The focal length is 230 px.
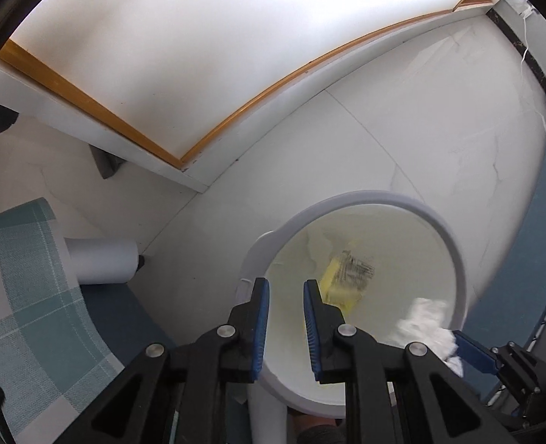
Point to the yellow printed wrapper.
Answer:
(345, 278)

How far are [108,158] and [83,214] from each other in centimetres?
13.7

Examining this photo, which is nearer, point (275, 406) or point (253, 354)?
point (253, 354)

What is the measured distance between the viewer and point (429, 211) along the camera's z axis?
16.2cm

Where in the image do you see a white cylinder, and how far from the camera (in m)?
[99, 261], 0.197 m

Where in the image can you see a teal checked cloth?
[27, 293]

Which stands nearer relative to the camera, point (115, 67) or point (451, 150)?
point (115, 67)

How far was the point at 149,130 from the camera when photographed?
0.165m

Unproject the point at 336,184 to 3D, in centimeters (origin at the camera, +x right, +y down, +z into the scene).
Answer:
(10.5, -6.3, 37.0)

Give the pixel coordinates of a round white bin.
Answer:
(436, 214)

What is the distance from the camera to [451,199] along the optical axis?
36.7 centimetres

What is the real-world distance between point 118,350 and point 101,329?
1.06 inches

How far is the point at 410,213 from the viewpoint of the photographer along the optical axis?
0.546 ft

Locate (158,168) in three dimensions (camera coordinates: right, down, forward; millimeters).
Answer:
(-120, -56, 220)

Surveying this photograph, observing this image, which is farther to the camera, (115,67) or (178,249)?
(178,249)

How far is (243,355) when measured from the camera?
7.0 cm

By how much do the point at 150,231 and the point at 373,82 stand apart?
0.511 m

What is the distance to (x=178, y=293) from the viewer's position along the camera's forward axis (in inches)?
14.82

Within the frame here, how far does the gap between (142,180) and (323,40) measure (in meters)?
0.371

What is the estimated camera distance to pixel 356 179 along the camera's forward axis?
369 millimetres

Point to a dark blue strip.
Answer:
(531, 274)

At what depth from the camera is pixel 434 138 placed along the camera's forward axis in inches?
14.52
